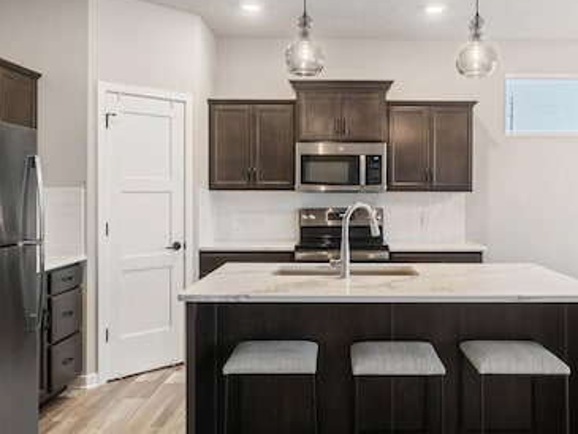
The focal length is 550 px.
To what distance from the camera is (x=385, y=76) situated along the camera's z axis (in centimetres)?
516

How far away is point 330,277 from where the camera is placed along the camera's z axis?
2.84 m

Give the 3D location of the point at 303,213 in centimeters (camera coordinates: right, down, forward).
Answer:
(15, -4, 513)

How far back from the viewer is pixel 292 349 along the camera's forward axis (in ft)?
8.23

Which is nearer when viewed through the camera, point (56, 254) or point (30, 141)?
point (30, 141)

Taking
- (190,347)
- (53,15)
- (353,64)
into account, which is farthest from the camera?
(353,64)

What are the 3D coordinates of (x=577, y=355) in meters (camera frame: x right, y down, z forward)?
(1.41, 0.68, 2.55)

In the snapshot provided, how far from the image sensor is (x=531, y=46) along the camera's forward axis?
196 inches

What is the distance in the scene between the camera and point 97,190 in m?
4.14

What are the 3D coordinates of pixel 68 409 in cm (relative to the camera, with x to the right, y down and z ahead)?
(-140, 123, 379)

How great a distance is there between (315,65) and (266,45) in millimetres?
2591

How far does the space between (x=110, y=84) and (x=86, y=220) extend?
1.01 m

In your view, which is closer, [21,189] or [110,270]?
[21,189]

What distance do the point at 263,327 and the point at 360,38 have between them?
3349 mm

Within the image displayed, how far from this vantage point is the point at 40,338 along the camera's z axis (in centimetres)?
364

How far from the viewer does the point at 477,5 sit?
3.82m

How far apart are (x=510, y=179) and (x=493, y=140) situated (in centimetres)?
42

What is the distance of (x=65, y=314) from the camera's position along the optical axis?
391 cm

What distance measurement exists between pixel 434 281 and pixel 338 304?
1.64 feet

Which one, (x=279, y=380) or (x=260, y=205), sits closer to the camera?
(x=279, y=380)

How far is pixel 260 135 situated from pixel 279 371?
2.92 m

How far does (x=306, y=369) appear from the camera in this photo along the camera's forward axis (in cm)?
237

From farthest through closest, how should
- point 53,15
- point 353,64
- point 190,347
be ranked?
1. point 353,64
2. point 53,15
3. point 190,347
